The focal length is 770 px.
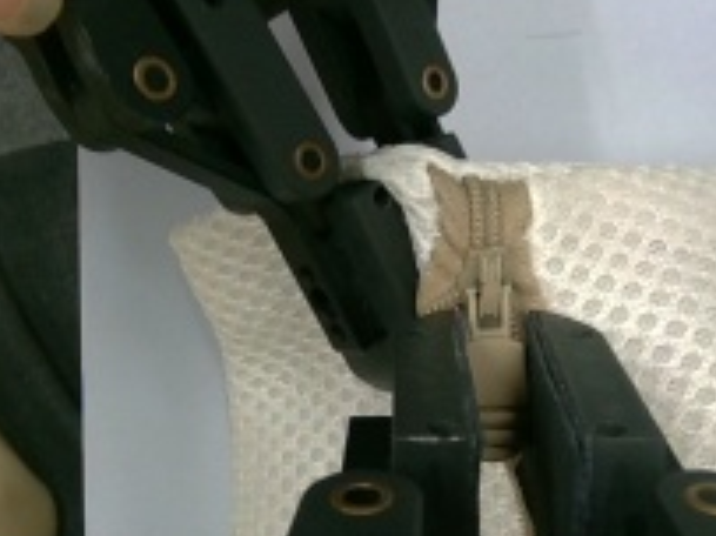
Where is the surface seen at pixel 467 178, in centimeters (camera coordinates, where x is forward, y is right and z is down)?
(9.8, 1.4, -1.1)

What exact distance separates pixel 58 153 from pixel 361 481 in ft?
0.839

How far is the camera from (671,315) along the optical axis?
0.375ft

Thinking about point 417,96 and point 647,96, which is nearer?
point 417,96

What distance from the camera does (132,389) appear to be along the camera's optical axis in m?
0.171

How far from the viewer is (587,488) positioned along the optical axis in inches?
2.75

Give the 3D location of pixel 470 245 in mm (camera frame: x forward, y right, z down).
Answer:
(97, 14, -3)

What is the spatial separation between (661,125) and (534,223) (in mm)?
95

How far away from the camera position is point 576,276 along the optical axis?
0.341 ft

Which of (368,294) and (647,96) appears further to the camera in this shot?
(647,96)

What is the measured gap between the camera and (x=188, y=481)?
16.1 cm

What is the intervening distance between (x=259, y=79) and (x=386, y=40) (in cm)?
2.6

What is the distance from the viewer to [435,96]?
124 millimetres

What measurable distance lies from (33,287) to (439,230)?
0.191 meters

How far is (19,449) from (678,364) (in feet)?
0.640

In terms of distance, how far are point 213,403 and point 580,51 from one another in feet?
0.392

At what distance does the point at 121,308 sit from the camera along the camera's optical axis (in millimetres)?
177

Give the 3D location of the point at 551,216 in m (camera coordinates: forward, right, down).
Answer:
(0.100, 0.026, -0.007)

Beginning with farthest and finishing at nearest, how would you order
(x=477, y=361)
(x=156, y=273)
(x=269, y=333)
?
1. (x=156, y=273)
2. (x=269, y=333)
3. (x=477, y=361)

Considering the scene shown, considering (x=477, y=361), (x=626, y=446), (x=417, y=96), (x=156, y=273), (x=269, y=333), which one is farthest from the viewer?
(x=156, y=273)

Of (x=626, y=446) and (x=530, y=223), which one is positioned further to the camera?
(x=530, y=223)

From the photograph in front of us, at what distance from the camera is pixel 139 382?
0.561 feet

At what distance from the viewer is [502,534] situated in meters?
0.096
